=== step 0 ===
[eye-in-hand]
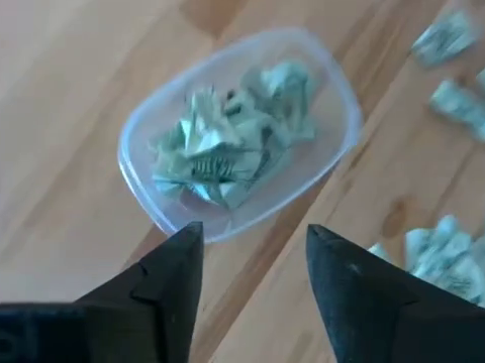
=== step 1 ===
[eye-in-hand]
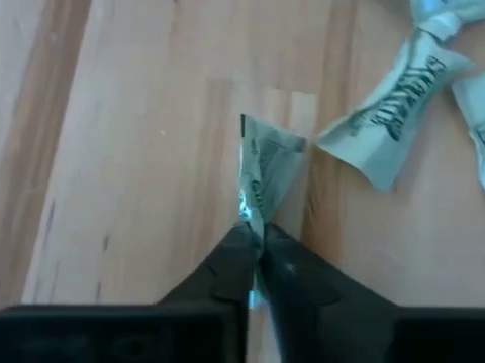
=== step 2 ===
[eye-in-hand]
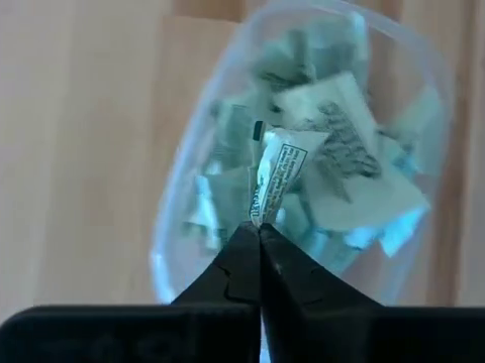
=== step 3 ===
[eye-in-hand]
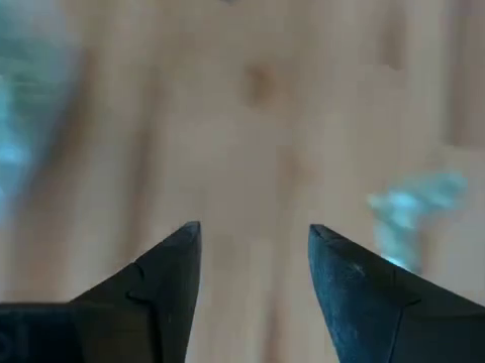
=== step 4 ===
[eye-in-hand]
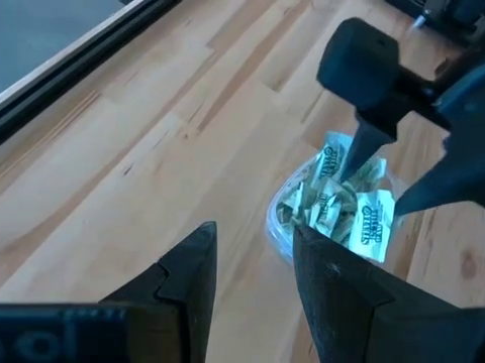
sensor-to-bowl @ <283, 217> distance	29.3 cm
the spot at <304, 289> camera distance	9.5 cm
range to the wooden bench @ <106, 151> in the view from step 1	11.2 cm
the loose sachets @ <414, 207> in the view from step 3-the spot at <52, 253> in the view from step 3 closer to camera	the spot at <52, 253> in the view from step 3
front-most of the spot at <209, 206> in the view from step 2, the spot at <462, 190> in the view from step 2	the spot at <209, 206> in the view from step 2
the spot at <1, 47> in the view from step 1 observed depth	11.5 cm
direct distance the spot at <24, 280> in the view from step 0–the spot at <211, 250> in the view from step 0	12.5 cm
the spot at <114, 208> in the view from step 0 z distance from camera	22.2 cm
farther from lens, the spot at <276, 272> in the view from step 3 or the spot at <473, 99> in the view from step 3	the spot at <473, 99> in the view from step 3
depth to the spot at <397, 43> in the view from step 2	18.6 cm
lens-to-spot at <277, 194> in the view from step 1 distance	11.0 cm
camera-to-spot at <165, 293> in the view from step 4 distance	6.2 cm
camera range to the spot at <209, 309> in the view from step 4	9.0 cm
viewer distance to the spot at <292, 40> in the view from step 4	47.0 cm
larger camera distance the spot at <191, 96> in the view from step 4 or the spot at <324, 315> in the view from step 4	the spot at <191, 96> in the view from step 4
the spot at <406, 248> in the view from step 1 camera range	11.2 cm
